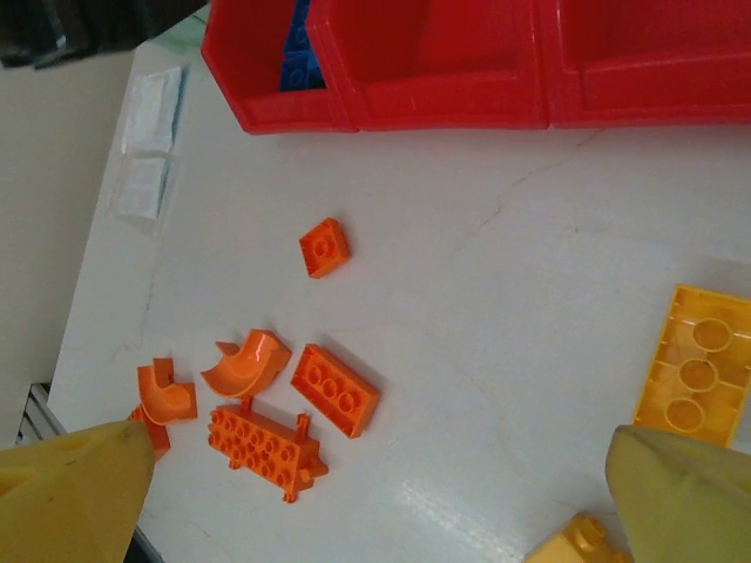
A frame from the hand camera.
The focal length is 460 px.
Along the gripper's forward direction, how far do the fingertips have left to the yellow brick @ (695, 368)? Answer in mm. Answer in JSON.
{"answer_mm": 74}
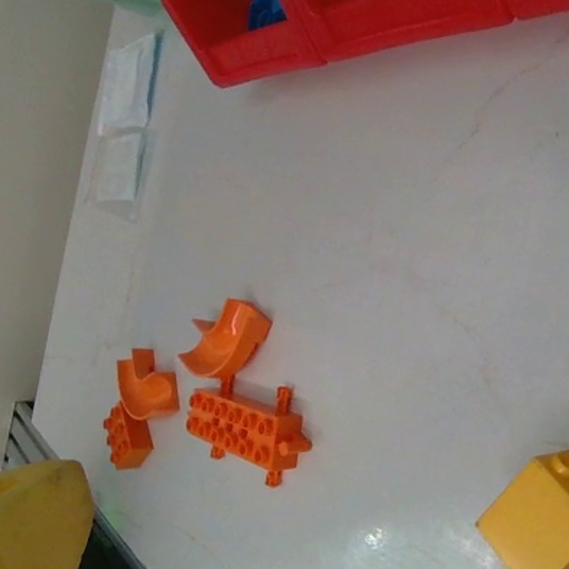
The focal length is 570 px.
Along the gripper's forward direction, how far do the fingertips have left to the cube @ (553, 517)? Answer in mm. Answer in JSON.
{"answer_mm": 70}
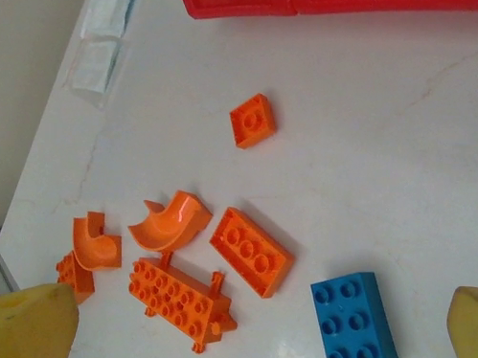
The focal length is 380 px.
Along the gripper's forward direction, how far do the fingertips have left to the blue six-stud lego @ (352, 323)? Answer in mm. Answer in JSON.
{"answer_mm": 69}
